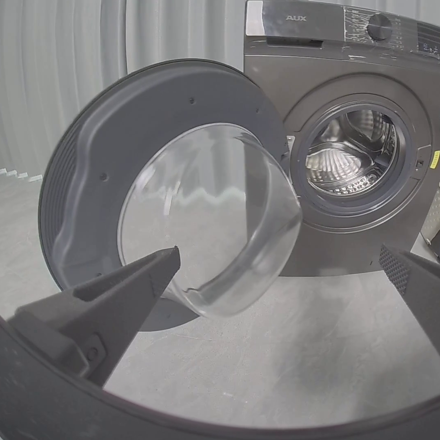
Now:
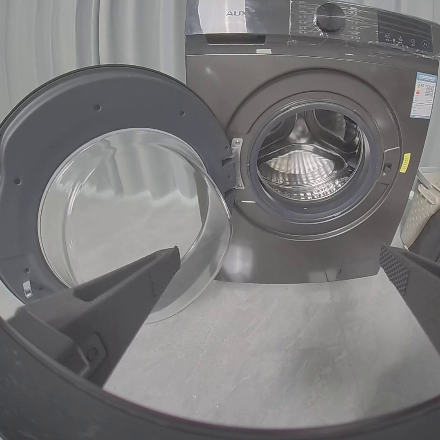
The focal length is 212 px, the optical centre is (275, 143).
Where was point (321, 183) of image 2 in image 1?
[352, 178]
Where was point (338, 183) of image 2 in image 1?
[367, 179]
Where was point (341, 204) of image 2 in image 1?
[377, 198]
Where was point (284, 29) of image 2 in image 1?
[339, 36]
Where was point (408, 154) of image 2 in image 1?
[438, 151]
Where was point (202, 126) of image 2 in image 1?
[270, 123]
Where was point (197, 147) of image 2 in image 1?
[265, 142]
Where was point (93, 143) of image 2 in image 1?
[184, 137]
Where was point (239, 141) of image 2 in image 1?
[291, 139]
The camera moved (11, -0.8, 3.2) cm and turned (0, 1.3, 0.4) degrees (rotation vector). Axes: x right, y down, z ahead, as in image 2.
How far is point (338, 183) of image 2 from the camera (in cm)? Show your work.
Same point in image 1: (367, 179)
Lens distortion: too large to triangulate
Depth ≈ 64.4 cm
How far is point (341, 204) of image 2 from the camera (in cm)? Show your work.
Same point in image 1: (377, 198)
Lens distortion: too large to triangulate
Depth ≈ 55.9 cm
